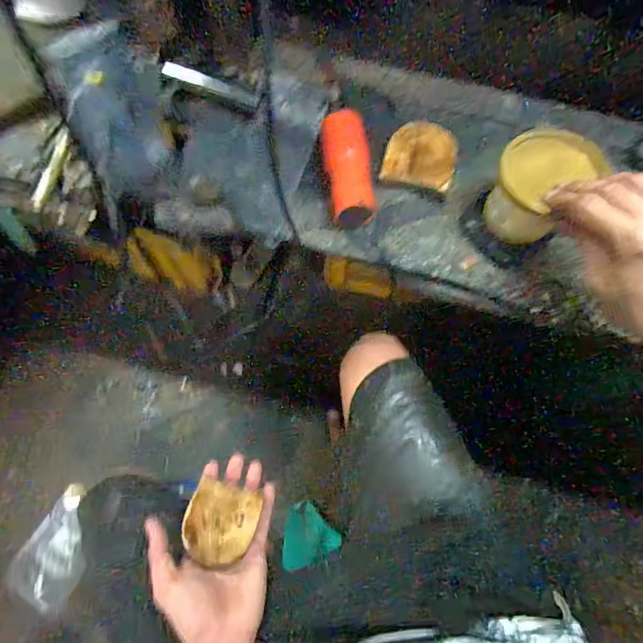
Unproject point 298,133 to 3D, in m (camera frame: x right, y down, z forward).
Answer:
(-0.028, -0.228, 0.533)

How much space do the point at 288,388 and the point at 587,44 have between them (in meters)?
0.52

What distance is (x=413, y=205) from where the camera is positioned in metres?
0.48

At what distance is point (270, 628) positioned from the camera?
429mm

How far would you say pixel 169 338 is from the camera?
1.754 feet

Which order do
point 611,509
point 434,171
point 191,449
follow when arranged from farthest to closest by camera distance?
point 191,449 → point 434,171 → point 611,509

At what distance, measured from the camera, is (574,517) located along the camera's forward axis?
1.318ft

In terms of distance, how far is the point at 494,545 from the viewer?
42.7 centimetres

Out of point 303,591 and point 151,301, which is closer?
point 303,591

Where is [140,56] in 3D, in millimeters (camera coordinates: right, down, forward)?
(-206, -302, 499)

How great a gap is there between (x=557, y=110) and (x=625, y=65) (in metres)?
0.07

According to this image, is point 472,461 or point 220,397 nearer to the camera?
point 472,461

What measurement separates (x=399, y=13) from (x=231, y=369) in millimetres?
470

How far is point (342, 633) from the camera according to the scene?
0.42m

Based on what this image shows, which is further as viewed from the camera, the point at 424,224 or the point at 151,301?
the point at 151,301

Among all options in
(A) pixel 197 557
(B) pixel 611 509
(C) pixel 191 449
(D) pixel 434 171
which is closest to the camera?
(B) pixel 611 509

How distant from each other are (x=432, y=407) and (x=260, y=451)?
0.690 ft

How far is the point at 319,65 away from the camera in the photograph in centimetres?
53.2

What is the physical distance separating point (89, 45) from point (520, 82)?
1.637 feet

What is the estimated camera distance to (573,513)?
0.40 m

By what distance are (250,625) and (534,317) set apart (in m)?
0.41

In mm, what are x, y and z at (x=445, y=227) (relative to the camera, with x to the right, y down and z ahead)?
(132, -100, 467)

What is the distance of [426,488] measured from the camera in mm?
467
